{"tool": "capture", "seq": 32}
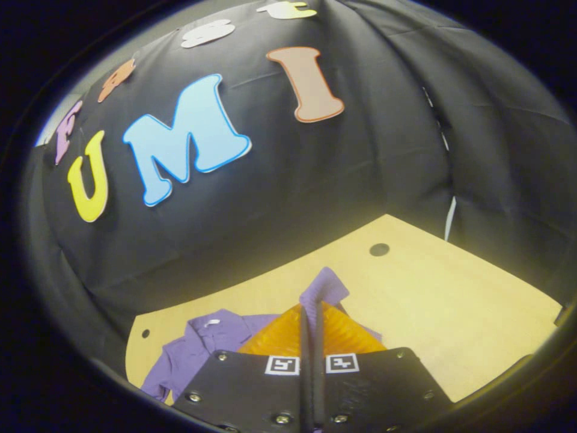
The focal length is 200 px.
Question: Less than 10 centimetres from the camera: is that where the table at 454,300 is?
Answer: no

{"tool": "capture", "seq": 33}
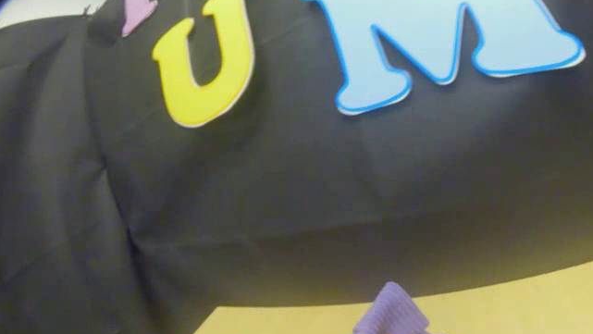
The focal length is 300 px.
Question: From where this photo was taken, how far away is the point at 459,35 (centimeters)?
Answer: I'd say 31.4 centimetres.

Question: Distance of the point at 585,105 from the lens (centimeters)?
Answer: That's 24.6 centimetres.

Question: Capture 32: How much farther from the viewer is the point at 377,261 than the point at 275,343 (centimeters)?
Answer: The point at 377,261 is 33.3 centimetres farther back.

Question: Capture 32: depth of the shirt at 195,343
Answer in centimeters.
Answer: Roughly 33.0 centimetres from the viewpoint.

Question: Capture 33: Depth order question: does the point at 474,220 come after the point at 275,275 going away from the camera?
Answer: no

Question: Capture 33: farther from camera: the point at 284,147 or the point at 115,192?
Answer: The more distant is the point at 115,192.

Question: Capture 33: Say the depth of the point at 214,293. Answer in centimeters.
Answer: Maybe 67.1 centimetres.

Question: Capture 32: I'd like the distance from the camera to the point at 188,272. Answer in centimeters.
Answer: Around 52.5 centimetres.

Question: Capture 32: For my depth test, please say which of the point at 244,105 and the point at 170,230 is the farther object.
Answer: My answer is the point at 170,230.

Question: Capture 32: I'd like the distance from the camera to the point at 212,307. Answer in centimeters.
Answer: I'd estimate 47.4 centimetres.

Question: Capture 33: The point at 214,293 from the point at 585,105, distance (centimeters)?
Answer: It's about 86.4 centimetres.

